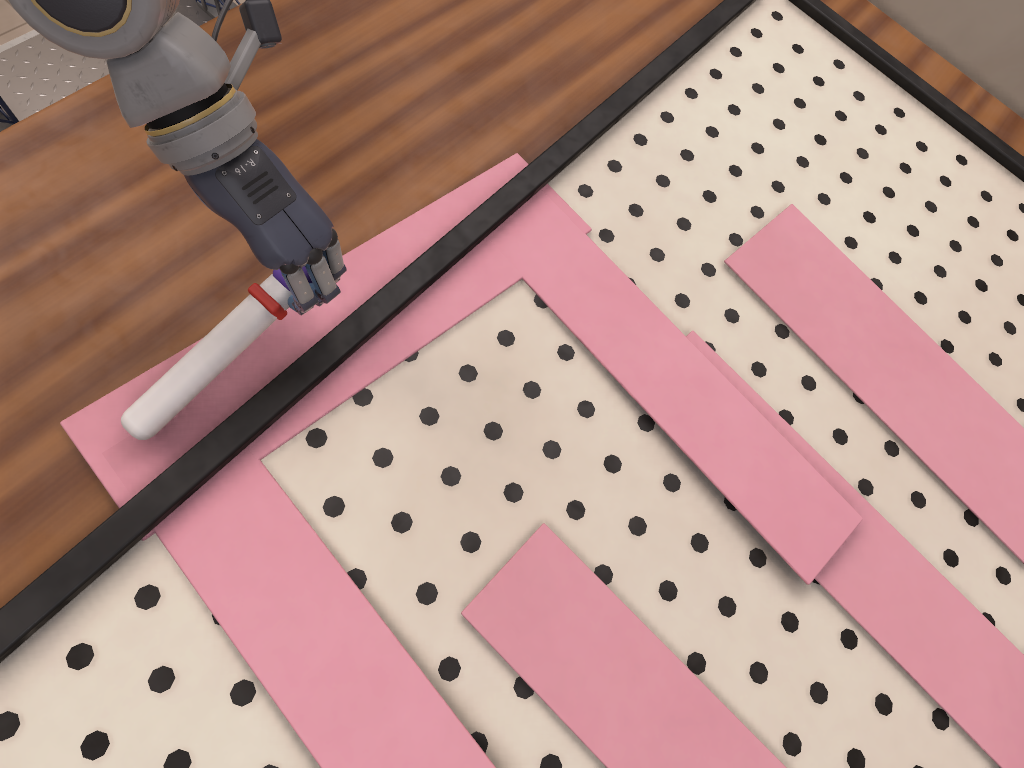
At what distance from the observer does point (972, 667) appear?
0.55 meters

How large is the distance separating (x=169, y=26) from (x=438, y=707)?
469mm

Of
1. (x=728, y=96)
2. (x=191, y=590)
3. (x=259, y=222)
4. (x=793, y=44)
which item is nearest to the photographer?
(x=259, y=222)

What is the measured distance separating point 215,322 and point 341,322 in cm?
11.0

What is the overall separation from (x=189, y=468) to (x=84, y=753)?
0.20 meters

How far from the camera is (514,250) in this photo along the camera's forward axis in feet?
1.99

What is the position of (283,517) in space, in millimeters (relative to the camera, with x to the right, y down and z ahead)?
(-180, 105, 479)

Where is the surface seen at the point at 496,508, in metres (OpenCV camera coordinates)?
(-0.013, 0.106, 0.519)

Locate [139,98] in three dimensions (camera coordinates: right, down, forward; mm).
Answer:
(-204, -156, 333)

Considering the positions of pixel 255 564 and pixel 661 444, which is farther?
pixel 661 444

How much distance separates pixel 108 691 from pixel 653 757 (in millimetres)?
400

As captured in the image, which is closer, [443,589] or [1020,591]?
[443,589]

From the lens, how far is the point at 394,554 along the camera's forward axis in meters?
0.49

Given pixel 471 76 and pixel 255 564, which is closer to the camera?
pixel 255 564

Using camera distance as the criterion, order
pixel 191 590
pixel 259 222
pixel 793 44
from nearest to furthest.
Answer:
pixel 259 222 < pixel 191 590 < pixel 793 44

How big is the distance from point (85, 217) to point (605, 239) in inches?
19.15

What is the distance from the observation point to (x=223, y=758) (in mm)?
423

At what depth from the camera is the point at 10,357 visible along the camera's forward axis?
1.610ft

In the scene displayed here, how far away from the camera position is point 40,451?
47.2 cm

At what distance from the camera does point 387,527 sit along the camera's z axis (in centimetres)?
49.6

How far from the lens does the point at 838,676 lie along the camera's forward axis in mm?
526

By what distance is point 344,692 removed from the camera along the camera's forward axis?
0.44 m

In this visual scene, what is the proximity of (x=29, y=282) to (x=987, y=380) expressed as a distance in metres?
0.95
